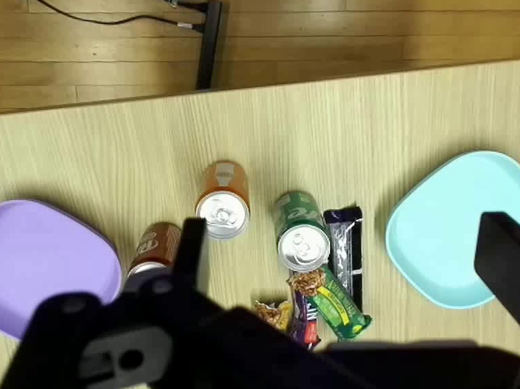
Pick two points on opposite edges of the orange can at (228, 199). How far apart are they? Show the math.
True size ≈ 5.0 cm
Edge pixels: (198, 199), (248, 199)
Size in the image = 248 − 198 = 50 px
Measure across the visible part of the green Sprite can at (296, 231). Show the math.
True size ≈ 5.0 cm
Edge pixels: (277, 237), (324, 225)
Size in the image = √((324 − 277)² + (237 − 225)²) = 49 px
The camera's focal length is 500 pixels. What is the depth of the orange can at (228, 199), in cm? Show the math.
Distance = focal length × true size ÷ size in the image = 500 × 5.0 ÷ 50 = 50.0 cm
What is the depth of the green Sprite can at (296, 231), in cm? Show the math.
Distance = focal length × true size ÷ size in the image = 500 × 5.0 ÷ 49 = 51.0 cm
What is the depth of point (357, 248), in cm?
62.0
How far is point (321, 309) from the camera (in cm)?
60.9
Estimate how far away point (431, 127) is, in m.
0.587
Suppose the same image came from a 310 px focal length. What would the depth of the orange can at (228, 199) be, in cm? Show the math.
Distance = focal length × true size ÷ size in the image = 310 × 5.0 ÷ 50 = 31.0 cm
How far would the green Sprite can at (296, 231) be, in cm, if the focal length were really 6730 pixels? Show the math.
Distance = focal length × true size ÷ size in the image = 6730 × 5.0 ÷ 49 = 686.7 cm
